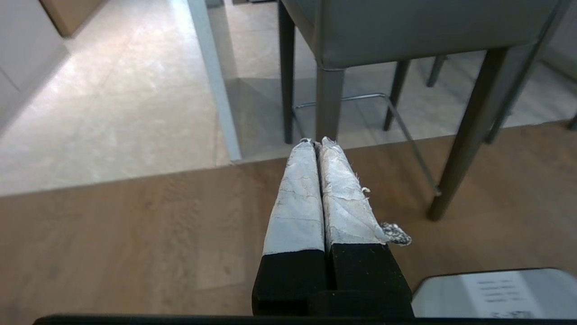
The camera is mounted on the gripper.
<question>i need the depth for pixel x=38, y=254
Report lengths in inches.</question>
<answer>33.6 in</answer>
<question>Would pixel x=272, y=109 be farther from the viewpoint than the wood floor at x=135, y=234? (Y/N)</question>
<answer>Y</answer>
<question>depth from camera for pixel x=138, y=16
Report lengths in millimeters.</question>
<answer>2231 mm</answer>
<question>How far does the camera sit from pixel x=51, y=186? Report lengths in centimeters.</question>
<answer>102.9 cm</answer>
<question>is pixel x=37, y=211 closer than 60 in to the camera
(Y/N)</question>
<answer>Y</answer>
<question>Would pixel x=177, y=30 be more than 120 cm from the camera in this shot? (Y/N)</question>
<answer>Y</answer>
